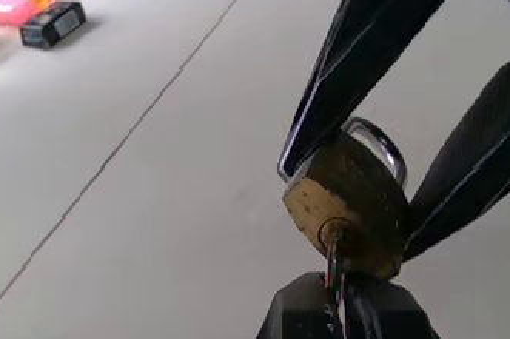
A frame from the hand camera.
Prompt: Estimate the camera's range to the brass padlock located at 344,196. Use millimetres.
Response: 98 mm

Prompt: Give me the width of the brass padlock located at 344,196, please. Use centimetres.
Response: 2.3 cm

